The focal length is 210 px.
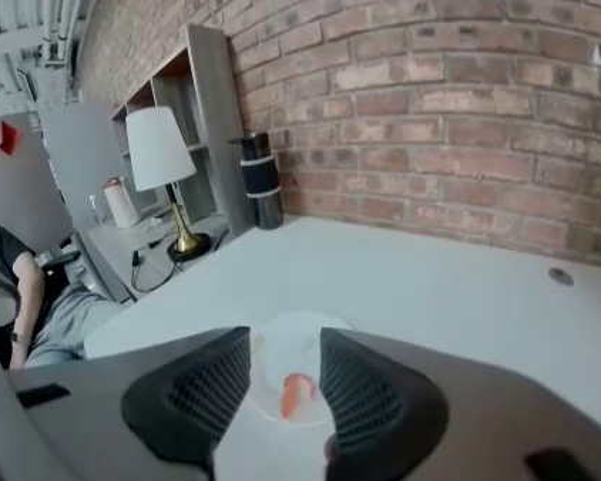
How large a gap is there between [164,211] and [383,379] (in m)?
1.14

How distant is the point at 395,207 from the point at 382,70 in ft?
0.96

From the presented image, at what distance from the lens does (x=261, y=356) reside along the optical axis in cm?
25.2

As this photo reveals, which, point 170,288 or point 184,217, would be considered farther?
point 184,217

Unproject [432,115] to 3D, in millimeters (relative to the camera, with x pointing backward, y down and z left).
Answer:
(-341, -231, -255)

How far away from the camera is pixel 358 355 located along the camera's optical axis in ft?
0.27

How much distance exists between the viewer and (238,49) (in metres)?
0.46

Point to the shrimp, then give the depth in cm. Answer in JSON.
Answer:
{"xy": [295, 394], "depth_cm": 20.7}

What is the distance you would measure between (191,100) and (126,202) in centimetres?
55.4

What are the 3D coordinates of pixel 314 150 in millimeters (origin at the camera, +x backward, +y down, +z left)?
(-513, -226, -36)

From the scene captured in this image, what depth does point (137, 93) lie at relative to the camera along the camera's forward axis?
1.901 ft

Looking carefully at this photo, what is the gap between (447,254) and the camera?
393 mm

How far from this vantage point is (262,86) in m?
0.49

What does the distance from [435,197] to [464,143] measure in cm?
12.4

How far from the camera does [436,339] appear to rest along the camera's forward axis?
0.813 feet

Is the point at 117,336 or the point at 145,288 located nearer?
the point at 117,336

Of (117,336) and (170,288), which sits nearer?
(117,336)

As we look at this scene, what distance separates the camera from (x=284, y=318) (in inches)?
11.76

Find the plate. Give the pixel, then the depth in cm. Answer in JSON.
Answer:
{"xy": [281, 349], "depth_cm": 26.3}
